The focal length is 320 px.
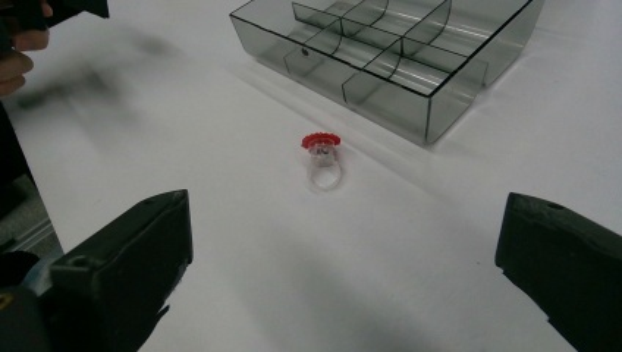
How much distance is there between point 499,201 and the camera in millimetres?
159

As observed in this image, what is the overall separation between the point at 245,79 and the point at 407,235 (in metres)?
0.191

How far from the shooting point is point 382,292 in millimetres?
147

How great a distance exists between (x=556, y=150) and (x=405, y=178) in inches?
3.17

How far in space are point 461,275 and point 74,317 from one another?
0.142 metres

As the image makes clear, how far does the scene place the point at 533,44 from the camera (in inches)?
8.69

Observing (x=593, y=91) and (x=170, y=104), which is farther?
(x=170, y=104)

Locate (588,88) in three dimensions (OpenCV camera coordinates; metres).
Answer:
(0.166, -0.052, 0.189)

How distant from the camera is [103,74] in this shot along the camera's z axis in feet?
1.112

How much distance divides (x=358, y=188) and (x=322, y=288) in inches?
2.34

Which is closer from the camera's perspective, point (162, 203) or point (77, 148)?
point (162, 203)

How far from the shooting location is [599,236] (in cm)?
6.3

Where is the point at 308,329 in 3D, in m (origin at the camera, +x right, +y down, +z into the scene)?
(-0.001, 0.070, 0.145)

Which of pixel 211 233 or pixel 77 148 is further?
pixel 77 148

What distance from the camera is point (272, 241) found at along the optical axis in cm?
17.6

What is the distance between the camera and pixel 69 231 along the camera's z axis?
0.215 m

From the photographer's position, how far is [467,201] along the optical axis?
16.3 cm

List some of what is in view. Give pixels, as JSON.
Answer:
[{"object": "grey see-through compartment box", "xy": [396, 44]}]
